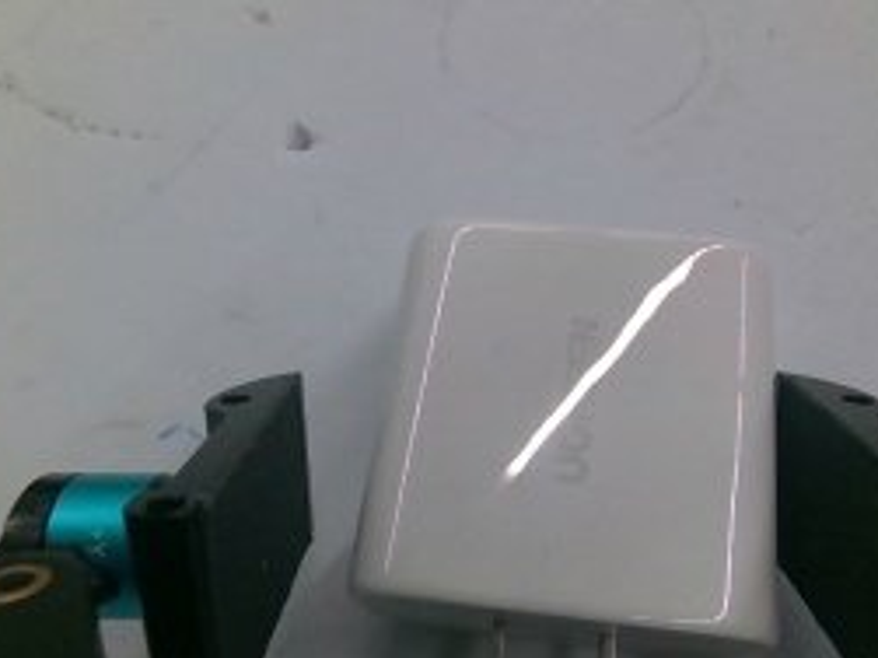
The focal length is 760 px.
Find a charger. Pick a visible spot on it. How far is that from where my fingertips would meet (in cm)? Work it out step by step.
Where the fingertips would meet: pixel (533, 470), depth: about 11.4 cm
Charger: pixel (568, 505), depth: about 8.6 cm
Ahead = object depth - fingertip depth = 8.6 - 11.4 = -2.8 cm
Right of the fingertips: about 0.2 cm
Down from the fingertips: about 0.2 cm
Straight-line distance = sqrt(ahead^2 + right^2 + down^2) = sqrt((-2.8)^2 + 0.2^2 + 0.2^2) = 2.8 cm
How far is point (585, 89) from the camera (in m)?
0.138
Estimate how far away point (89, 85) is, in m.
0.145
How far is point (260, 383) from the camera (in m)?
0.095
